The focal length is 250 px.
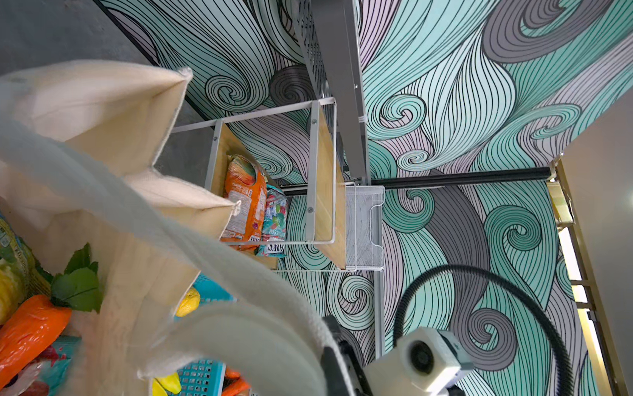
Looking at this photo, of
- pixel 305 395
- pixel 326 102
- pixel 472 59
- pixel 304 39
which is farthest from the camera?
pixel 472 59

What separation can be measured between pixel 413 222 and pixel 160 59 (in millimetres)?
842

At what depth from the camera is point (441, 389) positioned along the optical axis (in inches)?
7.23

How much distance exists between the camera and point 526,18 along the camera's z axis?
17.66 inches

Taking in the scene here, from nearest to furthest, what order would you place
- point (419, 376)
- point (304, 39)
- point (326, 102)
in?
point (419, 376) → point (304, 39) → point (326, 102)

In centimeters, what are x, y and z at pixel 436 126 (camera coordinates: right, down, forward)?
(31.6, -17.4, 69.7)

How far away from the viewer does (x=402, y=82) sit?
575 millimetres

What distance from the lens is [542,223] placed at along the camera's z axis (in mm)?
822

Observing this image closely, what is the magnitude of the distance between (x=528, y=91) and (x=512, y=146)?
8.72 inches

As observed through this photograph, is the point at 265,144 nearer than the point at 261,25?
No

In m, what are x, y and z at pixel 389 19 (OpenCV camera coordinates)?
(0.125, -0.285, 0.459)

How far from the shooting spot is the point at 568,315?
2.392ft

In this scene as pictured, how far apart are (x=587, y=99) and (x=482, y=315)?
0.57 m

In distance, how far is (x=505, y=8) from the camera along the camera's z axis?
437 millimetres

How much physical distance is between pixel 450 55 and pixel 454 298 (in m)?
0.65

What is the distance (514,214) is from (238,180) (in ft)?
2.90

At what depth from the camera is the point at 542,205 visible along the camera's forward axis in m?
0.84

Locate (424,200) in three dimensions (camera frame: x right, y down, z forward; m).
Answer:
(0.385, 0.012, 0.924)

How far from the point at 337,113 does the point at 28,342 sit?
42.6cm

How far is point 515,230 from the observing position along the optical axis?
0.83 meters

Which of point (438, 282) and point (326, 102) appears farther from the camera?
point (438, 282)

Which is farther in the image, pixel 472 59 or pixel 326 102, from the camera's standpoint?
pixel 472 59

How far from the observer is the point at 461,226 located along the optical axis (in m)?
0.87
